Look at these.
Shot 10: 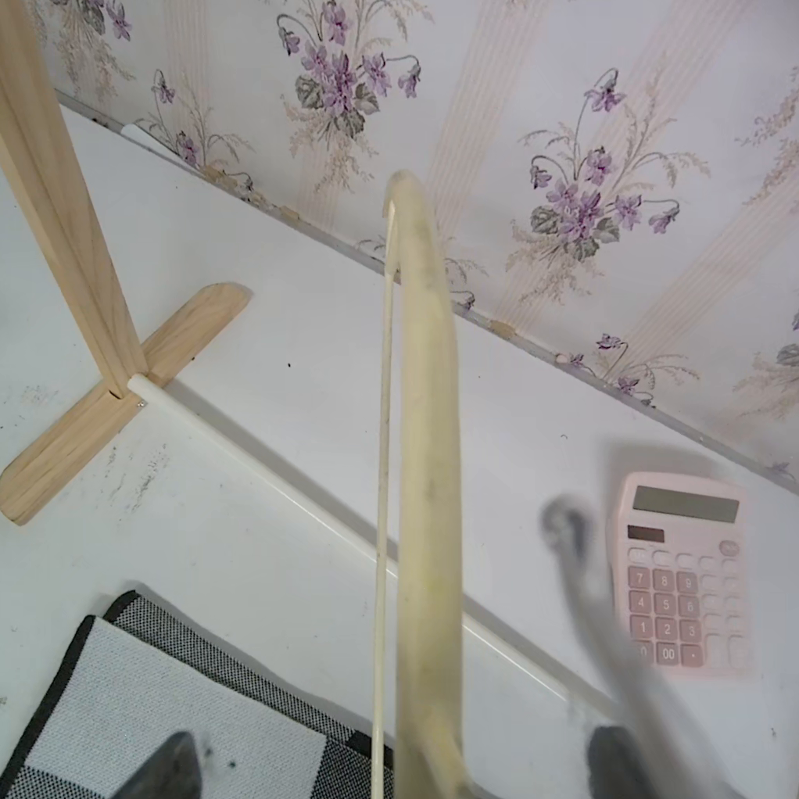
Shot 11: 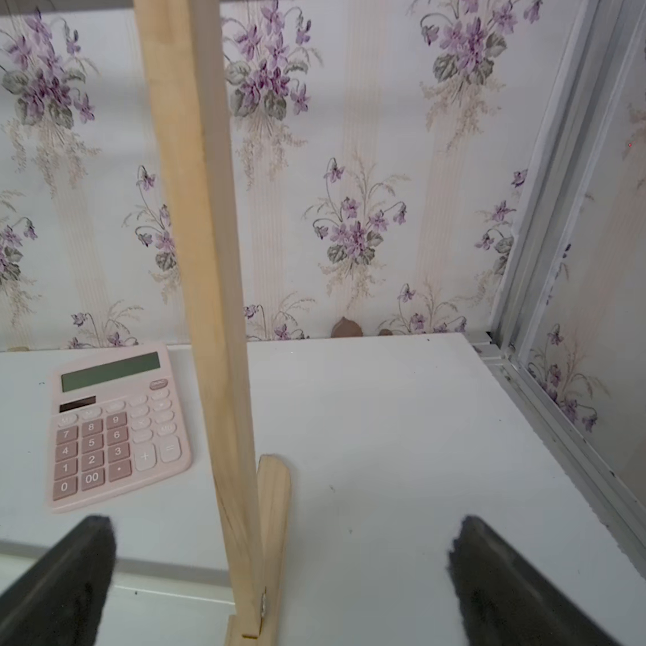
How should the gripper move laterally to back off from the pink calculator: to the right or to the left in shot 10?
left
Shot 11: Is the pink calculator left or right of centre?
left
